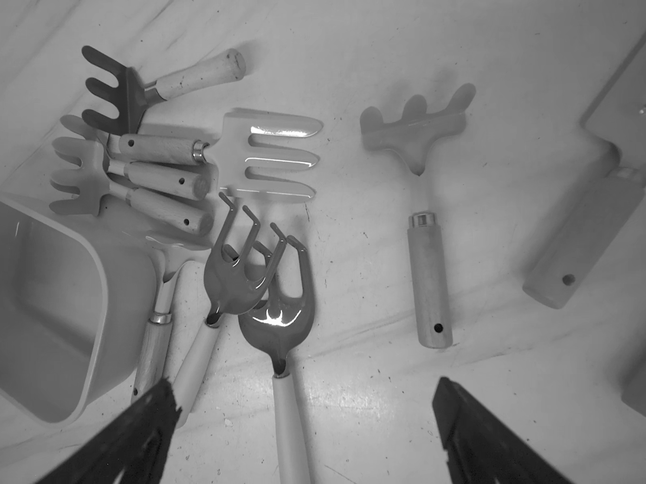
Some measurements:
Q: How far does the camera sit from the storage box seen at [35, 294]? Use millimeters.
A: 307
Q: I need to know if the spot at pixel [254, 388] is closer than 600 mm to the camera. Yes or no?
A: Yes.
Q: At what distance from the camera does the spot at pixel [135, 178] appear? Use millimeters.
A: 252
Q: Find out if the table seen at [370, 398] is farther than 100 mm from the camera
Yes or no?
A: Yes.
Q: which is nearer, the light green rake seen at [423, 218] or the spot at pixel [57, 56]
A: light green rake seen at [423, 218]
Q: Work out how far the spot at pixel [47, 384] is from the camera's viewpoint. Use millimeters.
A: 254
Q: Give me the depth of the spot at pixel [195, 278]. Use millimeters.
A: 258
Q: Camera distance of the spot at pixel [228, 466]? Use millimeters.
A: 251
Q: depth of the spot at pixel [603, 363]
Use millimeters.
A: 188
